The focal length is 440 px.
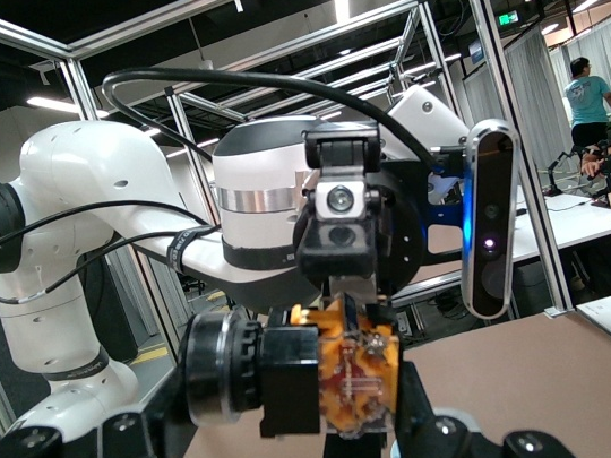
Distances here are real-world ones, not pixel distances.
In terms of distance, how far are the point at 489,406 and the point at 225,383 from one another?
97.2 cm

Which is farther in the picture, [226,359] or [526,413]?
[526,413]

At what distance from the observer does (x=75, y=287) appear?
675 mm

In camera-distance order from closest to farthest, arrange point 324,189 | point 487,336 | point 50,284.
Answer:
point 324,189 → point 50,284 → point 487,336

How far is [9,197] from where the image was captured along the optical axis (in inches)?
20.72

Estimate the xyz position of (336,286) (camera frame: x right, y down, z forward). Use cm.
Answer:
(1.1, 2.0, 15.0)

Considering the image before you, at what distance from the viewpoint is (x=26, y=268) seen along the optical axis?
0.594 metres

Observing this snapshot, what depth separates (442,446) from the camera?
0.104 metres

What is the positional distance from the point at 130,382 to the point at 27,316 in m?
0.205

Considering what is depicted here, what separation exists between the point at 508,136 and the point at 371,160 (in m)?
0.079

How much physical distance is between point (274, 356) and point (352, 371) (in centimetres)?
2.3

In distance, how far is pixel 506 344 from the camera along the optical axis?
116.2 cm

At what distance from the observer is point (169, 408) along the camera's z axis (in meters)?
0.127

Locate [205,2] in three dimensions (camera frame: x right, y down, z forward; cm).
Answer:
(-28.3, -64.2, 123.8)

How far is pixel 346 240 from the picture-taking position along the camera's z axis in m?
0.147

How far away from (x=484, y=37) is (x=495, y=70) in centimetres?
9.1

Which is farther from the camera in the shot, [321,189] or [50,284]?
[50,284]

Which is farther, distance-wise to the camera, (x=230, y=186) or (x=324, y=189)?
(x=230, y=186)

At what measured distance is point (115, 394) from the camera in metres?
0.718

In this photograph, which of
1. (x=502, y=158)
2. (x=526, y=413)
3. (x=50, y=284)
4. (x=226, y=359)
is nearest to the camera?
(x=226, y=359)

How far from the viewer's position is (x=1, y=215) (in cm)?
52.3

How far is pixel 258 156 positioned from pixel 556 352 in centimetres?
105.3

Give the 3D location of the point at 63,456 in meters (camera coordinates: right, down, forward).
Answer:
(-0.059, 0.056, 0.111)
